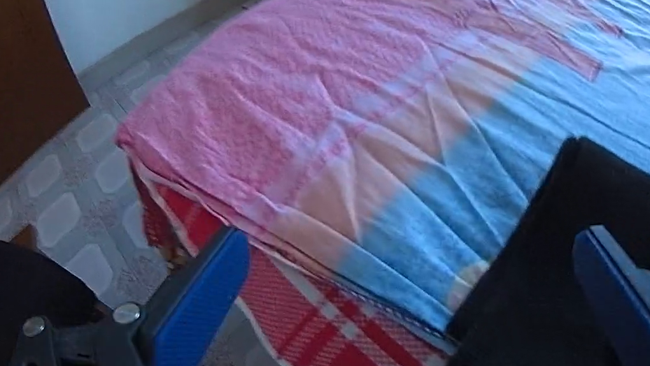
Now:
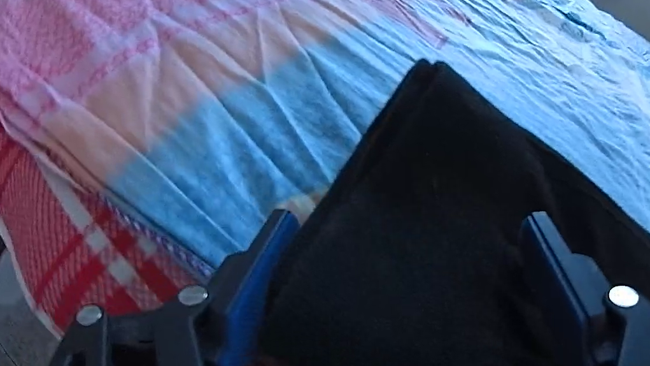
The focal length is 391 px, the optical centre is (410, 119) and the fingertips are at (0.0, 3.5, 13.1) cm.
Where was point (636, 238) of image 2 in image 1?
out of view
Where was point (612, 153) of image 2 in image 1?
out of view
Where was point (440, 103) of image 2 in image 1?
[584, 177]
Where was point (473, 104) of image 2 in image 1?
[612, 175]
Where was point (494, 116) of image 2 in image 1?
[631, 179]
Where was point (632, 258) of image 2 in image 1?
out of view
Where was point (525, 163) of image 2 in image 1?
out of view
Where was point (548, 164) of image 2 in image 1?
out of view
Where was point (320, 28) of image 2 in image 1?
[484, 93]
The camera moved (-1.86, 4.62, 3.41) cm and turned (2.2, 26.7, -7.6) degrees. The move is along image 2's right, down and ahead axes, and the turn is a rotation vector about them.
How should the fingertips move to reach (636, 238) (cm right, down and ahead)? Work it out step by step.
In image 1: out of view, so can't triangulate
Depth by eye ≈ 17.3 cm
Right of the camera ≈ 11.9 cm
Down from the camera ≈ 6.3 cm
Offset = (right, down, depth) − fingertips = (11.9, 6.3, 17.3) − (0.0, 3.5, 13.1) = (11.9, 2.8, 4.2) cm
If I closed now, would that point be between the fingertips? no
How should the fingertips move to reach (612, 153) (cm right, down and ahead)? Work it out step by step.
In image 1: out of view, so can't triangulate
Depth by eye ≈ 31.9 cm
Right of the camera ≈ 18.3 cm
Down from the camera ≈ 3.1 cm
Offset = (right, down, depth) − fingertips = (18.3, 3.1, 31.9) − (0.0, 3.5, 13.1) = (18.3, -0.4, 18.8) cm
If I closed now, would that point be between the fingertips? no
